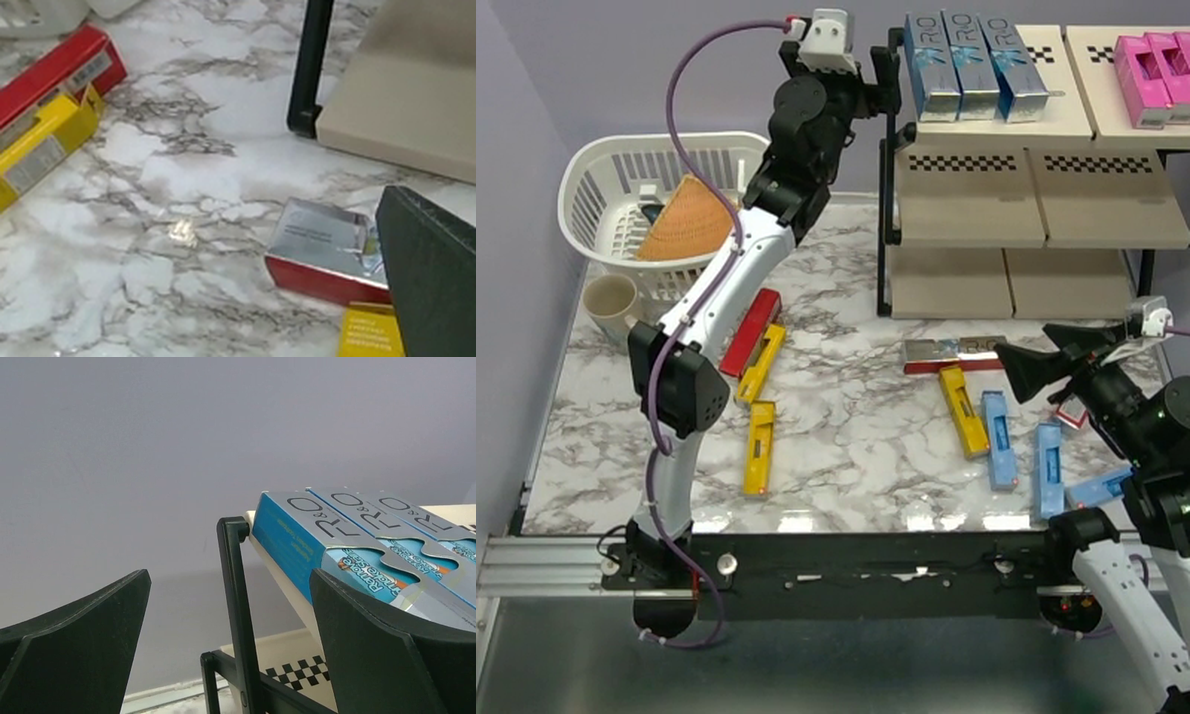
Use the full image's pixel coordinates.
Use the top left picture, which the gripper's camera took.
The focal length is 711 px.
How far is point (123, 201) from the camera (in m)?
0.574
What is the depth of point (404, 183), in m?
0.510
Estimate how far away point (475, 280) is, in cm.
9.7
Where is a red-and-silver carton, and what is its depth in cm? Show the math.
Pixel: (328, 248)
Opposite edges: (321, 300), (345, 209)
Size in pixels = √((345 − 321)² + (300 − 209)²) = 94 px
Actual size ≈ 6.1 cm
Distance = focal length × actual size ÷ size in pixels = 711 × 6.1 ÷ 94 = 46.1 cm
